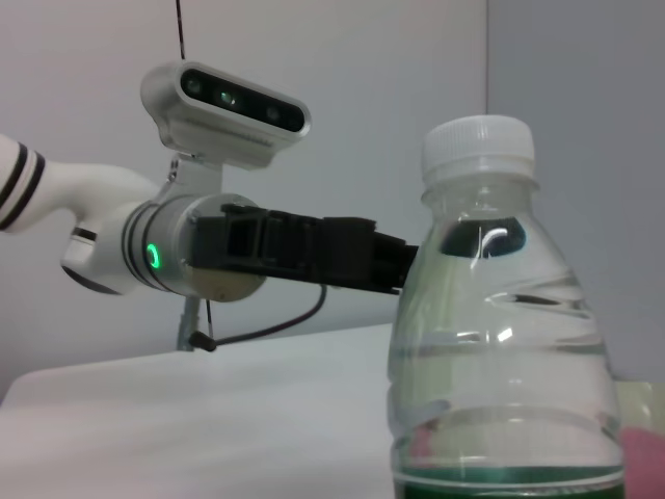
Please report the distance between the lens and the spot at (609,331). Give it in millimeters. 651mm
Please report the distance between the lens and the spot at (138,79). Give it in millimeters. 701mm
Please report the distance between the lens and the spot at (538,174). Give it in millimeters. 738mm
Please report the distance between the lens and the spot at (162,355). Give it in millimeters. 750mm
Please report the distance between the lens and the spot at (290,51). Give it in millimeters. 745mm
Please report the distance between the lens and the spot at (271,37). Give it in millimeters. 736mm
